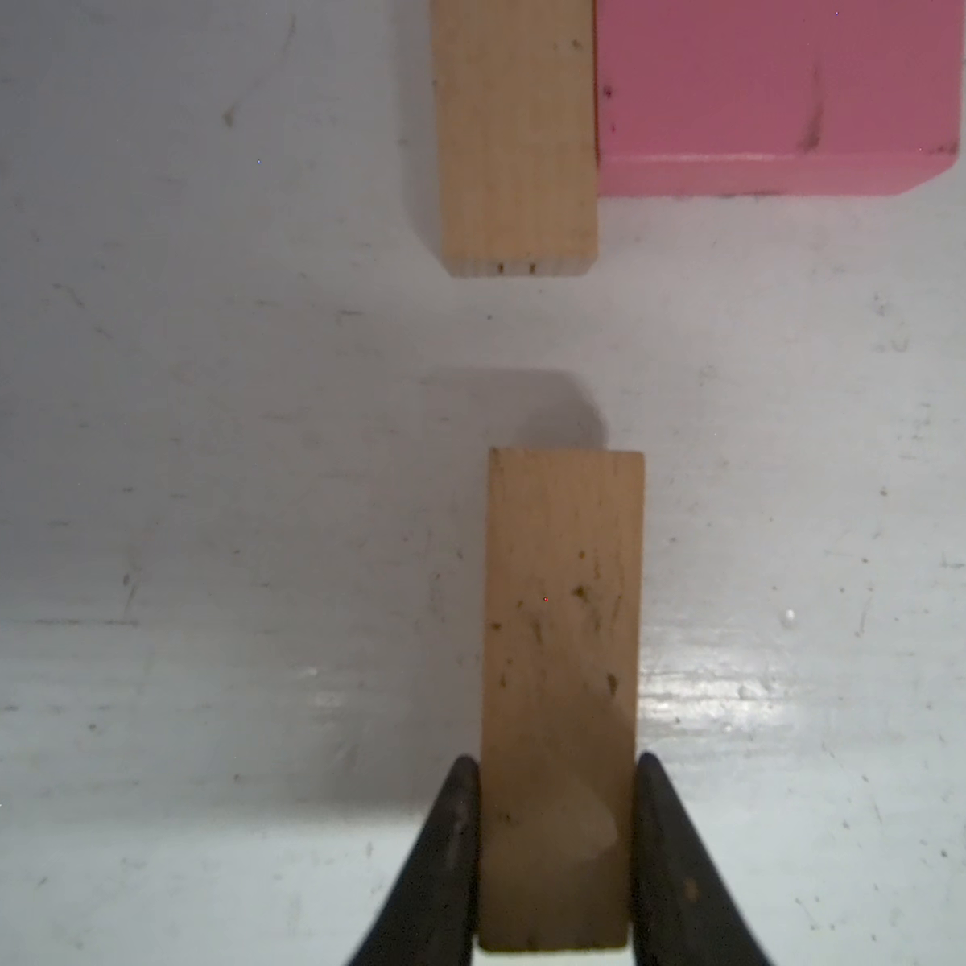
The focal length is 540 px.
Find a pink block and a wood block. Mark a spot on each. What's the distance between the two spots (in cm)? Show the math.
Pink block: pixel (750, 95), depth ≈ 8.4 cm
Wood block: pixel (567, 497), depth ≈ 8.2 cm
Difference across the image ≈ 6.5 cm
Depth difference = 8.4 − 8.2 = 0.2 cm
Total distance = √(difference across the image² + depth difference²) = √(6.5² + 0.2²) = 6.5 cm
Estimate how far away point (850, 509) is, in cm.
10.8
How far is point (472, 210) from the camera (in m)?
0.083
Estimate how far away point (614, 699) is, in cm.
8.5
